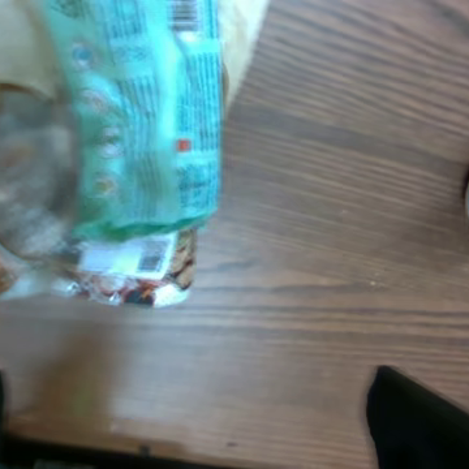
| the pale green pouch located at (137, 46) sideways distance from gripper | 15 mm left. |
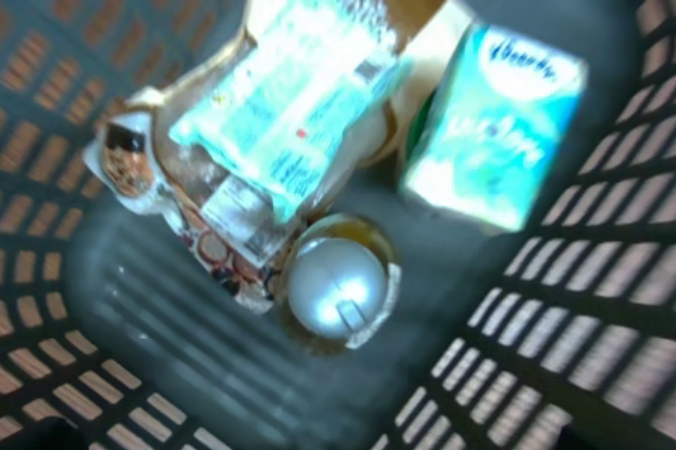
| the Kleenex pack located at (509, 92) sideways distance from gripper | 80 mm right. |
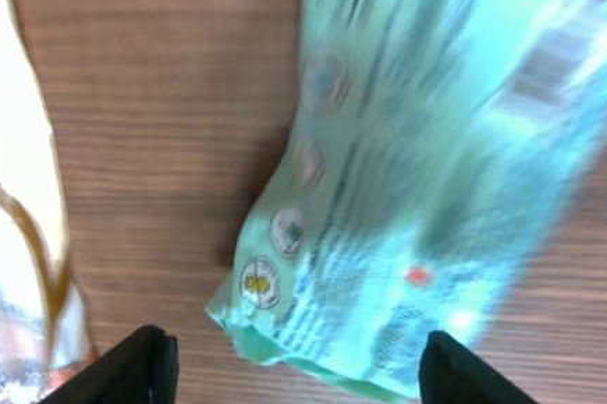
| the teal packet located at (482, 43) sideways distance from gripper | 42 mm right. |
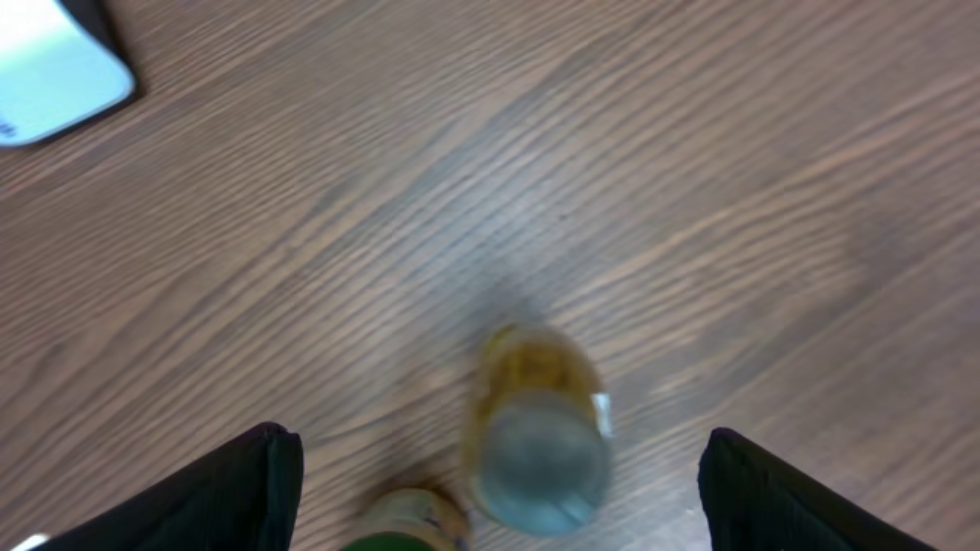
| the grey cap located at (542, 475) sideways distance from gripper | 12 mm right. |
